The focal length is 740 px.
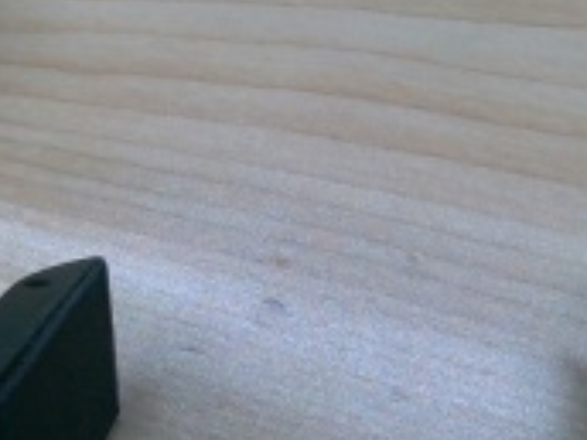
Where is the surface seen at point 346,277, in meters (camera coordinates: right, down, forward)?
(0.008, 0.009, 0.112)

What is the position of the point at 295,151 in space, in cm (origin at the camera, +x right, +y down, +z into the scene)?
(0.0, -1.1, 12.5)

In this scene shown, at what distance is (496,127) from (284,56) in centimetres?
4.0

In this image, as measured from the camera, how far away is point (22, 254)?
11.5 centimetres

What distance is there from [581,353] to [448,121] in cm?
4.5

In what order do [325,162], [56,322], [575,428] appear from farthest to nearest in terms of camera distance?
[325,162]
[575,428]
[56,322]

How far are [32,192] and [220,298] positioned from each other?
0.04m

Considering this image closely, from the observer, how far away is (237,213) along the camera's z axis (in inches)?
4.66

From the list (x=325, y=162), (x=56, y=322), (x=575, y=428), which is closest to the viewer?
(x=56, y=322)

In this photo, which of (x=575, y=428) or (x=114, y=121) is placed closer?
(x=575, y=428)

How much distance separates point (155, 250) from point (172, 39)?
0.04 m

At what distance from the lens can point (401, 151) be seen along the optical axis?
0.408ft

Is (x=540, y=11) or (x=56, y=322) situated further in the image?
(x=540, y=11)

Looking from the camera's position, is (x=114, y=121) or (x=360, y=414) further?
(x=114, y=121)

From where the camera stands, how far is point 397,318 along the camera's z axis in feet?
0.35

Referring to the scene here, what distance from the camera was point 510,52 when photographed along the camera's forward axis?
136 millimetres

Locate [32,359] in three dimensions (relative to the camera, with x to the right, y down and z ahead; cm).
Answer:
(-2.4, 1.3, 6.9)

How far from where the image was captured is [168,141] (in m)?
0.13

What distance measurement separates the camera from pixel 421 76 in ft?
0.44

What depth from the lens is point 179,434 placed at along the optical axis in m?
0.10

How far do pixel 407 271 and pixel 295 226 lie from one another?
19 mm

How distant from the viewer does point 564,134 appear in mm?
126

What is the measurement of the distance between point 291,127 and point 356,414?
0.05 meters
